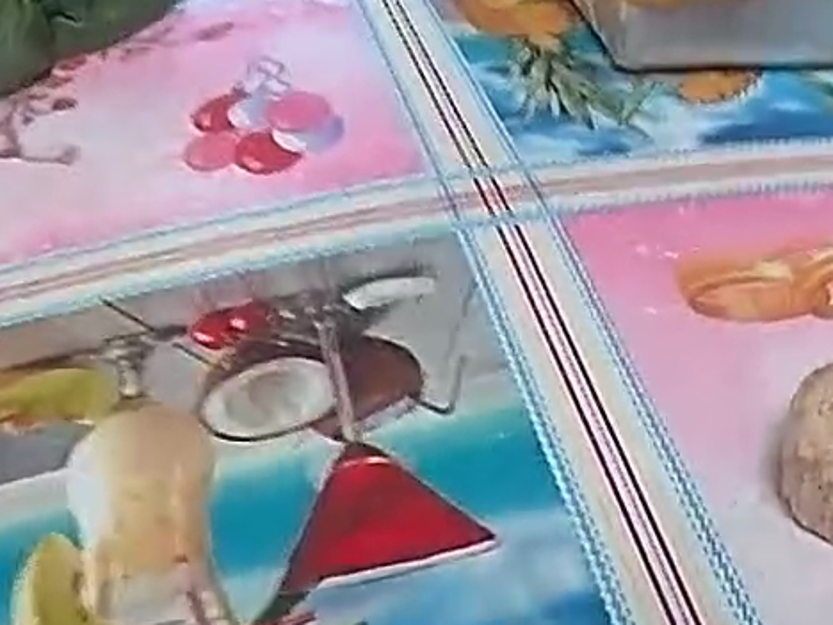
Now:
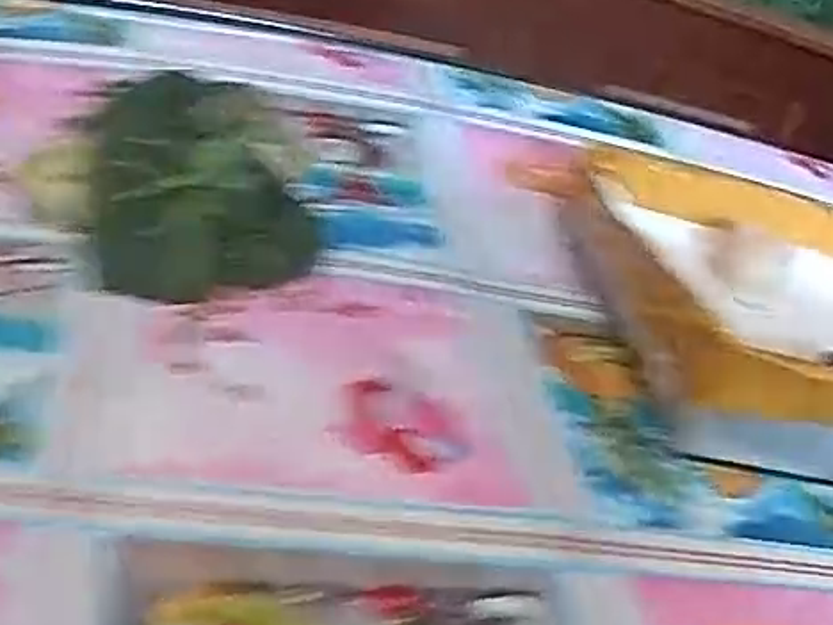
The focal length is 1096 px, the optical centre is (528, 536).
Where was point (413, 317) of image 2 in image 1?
[281, 18]
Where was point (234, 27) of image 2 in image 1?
out of view
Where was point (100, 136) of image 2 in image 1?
out of view
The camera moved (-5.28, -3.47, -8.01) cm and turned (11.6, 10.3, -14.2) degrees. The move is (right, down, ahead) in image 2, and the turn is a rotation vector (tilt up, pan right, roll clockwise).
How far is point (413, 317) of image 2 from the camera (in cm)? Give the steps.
Same point in image 1: (281, 18)
Lens distortion: too large to triangulate
Estimated depth ≈ 39.0 cm
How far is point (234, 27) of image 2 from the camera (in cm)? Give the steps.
Same point in image 1: out of view, so can't triangulate
Estimated depth ≈ 51.6 cm
